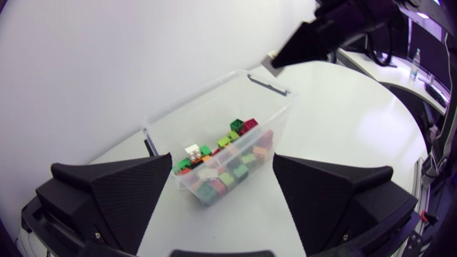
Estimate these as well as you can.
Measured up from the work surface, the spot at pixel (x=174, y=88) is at 81 mm.
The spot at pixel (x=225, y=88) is 148 mm above the work surface.
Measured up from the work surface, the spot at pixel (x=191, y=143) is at 55 mm.
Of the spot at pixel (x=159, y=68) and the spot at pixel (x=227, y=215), the spot at pixel (x=227, y=215) is lower.
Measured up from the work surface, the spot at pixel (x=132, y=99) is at 123 mm.
